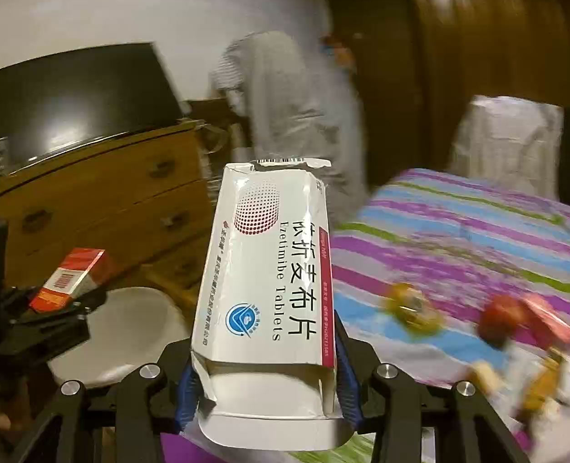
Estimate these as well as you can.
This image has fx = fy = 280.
Question: Need depth of the red box seen at (72, 282) from the camera. Use inches. Return JSON.
Answer: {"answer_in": 8.0}

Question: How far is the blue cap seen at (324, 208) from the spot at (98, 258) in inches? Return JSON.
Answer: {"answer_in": null}

Question: Point to a white Ezetimibe tablet box, then give the depth in inches. Return JSON.
Answer: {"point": [269, 278], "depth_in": 4.1}

Question: Please estimate how far the bin seen at (120, 337) lies from the spot at (253, 344). Use inches. Return JSON.
Answer: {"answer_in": 21.6}

